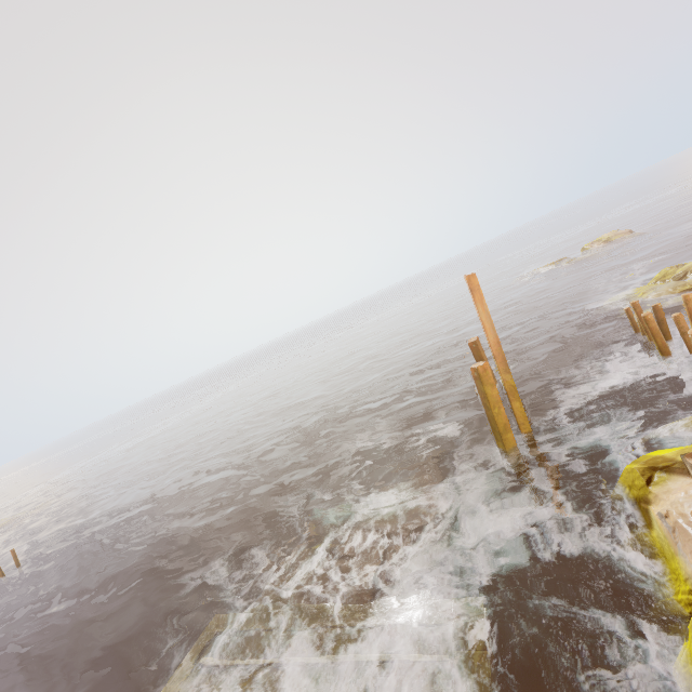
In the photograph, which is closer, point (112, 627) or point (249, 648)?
point (249, 648)

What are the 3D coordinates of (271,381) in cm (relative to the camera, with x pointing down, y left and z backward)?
(617, 1300, -6072)

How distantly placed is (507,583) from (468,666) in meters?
2.42

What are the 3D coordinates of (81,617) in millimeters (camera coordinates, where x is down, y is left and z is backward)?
(10635, 10339, -13531)

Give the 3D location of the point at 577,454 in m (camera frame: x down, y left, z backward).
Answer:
(3.16, -6.75, -10.07)

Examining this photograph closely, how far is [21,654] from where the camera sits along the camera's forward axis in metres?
12.9

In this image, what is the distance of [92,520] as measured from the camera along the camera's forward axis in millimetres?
26109

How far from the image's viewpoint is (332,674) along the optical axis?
6.31 metres

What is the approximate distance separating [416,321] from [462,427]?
1503 inches

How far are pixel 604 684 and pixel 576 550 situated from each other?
2494mm

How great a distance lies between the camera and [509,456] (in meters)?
9.93

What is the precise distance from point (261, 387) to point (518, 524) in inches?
2105

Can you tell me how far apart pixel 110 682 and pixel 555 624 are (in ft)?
38.3

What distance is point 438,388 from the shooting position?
20.4m

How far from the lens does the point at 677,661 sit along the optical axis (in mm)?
4711

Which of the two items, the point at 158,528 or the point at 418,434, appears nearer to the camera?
the point at 418,434

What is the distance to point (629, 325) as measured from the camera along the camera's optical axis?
16.1 m

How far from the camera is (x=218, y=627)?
863 centimetres

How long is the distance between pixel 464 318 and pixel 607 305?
61.4 ft

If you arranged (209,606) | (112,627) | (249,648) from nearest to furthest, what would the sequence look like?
(249,648) → (209,606) → (112,627)

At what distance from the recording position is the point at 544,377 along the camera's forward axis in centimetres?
1569

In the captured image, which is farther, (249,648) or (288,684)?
(249,648)

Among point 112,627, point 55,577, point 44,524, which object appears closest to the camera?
point 112,627
